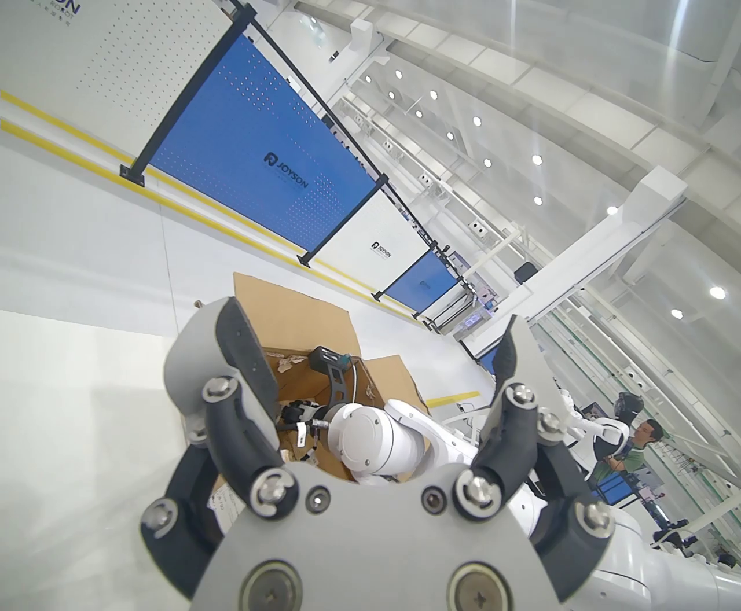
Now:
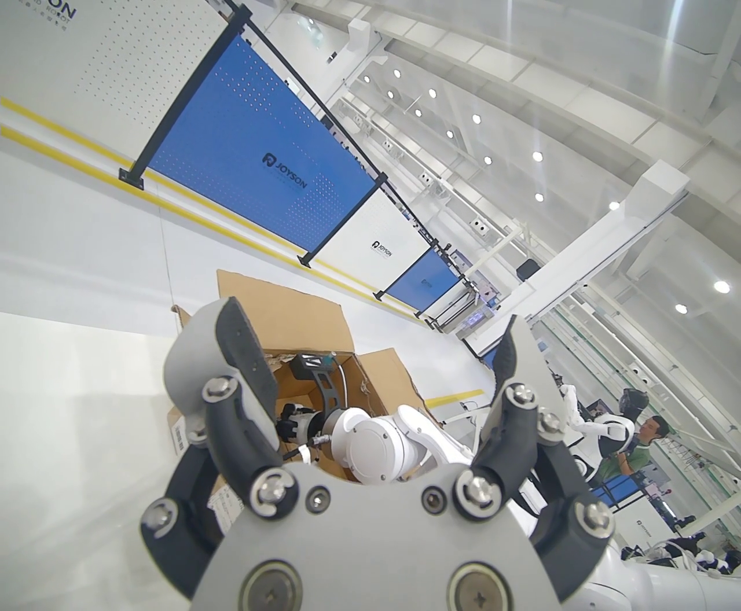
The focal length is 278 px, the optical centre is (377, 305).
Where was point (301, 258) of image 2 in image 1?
[300, 257]
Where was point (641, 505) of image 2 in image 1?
[634, 509]
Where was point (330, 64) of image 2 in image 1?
[331, 63]
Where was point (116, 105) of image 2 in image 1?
[119, 101]
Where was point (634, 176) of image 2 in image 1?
[632, 181]
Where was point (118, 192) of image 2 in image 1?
[119, 189]
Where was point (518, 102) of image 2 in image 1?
[519, 105]
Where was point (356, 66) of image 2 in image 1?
[358, 66]
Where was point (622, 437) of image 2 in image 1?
[615, 441]
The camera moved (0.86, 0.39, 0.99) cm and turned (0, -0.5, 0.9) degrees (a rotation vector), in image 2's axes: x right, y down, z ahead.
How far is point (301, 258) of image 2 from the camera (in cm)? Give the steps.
Same point in image 1: (300, 257)
Lens distortion: small
Corrected for the turn = (300, 257) rotated by (0, 0.5, -0.9) degrees = (302, 258)
Shift in x = 302 − 301 = 1 px, too small to triangulate
Depth ≈ 280.2 cm
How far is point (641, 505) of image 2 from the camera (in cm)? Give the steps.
Same point in image 1: (634, 509)
Lens distortion: too large to triangulate
Depth ≈ 425.4 cm
